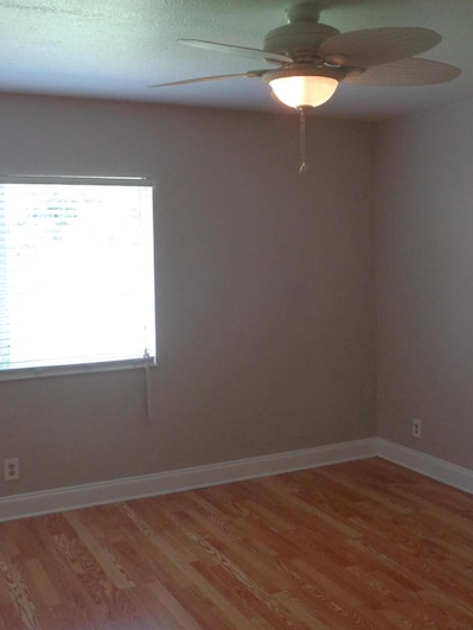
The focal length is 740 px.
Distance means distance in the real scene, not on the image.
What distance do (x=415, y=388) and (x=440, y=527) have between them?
124 centimetres

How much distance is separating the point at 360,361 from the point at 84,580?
266 centimetres

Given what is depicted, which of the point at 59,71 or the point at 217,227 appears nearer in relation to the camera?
the point at 59,71

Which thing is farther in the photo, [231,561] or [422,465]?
[422,465]

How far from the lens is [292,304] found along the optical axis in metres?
5.17

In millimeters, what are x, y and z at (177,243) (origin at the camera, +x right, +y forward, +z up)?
(-378, 4742, 457)

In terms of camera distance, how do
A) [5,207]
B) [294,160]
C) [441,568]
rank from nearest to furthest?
[441,568] < [5,207] < [294,160]

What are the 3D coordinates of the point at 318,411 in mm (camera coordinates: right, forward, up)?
(585, 5337, -682)

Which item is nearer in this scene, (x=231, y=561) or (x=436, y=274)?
(x=231, y=561)

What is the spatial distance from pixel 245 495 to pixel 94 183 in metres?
2.16

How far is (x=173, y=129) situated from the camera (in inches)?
184

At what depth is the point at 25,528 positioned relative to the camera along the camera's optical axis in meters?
4.26

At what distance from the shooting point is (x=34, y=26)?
9.57 feet

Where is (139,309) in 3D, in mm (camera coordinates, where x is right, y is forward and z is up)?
(-611, 4695, 40)

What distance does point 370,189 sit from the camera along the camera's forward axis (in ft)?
17.7

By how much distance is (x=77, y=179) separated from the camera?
443 cm

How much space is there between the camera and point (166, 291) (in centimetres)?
473

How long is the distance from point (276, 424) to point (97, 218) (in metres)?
1.87

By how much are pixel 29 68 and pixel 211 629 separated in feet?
8.89

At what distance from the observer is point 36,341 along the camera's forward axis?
4.43 m

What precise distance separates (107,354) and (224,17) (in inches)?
95.4

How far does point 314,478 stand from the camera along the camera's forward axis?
5.06 m

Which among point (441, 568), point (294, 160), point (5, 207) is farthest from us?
point (294, 160)
